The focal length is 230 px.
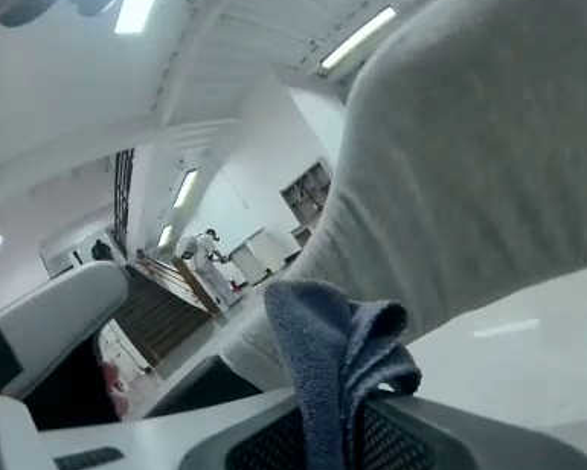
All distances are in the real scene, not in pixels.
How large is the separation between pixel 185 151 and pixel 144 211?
1.413m

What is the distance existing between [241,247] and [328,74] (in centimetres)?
351.9

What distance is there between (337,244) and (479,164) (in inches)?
5.08

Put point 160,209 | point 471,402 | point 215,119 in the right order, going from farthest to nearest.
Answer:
point 160,209, point 215,119, point 471,402

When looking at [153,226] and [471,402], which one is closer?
[471,402]

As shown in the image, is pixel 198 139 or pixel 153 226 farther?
pixel 153 226

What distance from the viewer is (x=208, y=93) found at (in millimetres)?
2909

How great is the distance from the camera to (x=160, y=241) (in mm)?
5929

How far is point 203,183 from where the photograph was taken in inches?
185.72

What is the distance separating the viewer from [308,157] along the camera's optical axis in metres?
3.102

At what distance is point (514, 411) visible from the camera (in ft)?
1.057

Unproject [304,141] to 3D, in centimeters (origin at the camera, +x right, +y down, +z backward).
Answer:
(11.9, -125.9, -304.8)

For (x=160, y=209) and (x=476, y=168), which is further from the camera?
(x=160, y=209)

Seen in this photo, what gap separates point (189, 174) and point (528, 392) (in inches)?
179.75

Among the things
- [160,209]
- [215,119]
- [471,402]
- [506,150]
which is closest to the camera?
[506,150]

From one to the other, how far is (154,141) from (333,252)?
3326 millimetres

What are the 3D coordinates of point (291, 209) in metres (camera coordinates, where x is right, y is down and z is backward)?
(-0.026, -0.383, -3.517)

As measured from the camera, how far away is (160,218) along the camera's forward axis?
5360mm

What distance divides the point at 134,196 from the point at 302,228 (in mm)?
3179

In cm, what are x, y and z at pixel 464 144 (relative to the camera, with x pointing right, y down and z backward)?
(12.4, -7.4, -14.1)

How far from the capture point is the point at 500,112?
0.390ft

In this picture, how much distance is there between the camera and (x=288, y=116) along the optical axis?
3.041 m

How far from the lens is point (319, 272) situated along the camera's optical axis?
186mm
